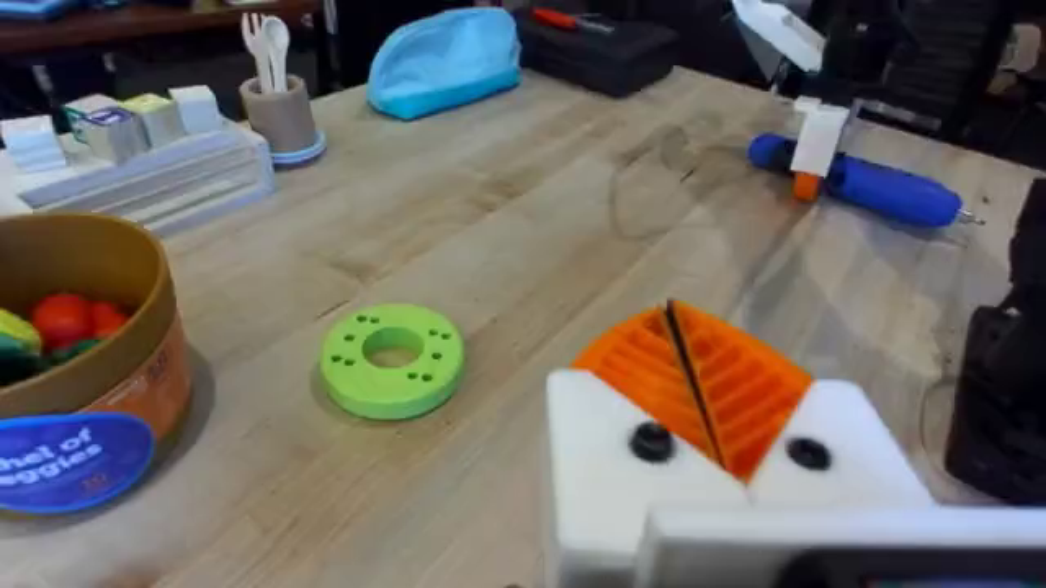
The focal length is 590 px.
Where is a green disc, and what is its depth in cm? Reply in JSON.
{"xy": [383, 392], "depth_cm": 34.4}
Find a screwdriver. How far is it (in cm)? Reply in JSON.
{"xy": [880, 188], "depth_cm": 57.9}
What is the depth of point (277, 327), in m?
0.405
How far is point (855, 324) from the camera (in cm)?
46.1
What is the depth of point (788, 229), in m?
0.565
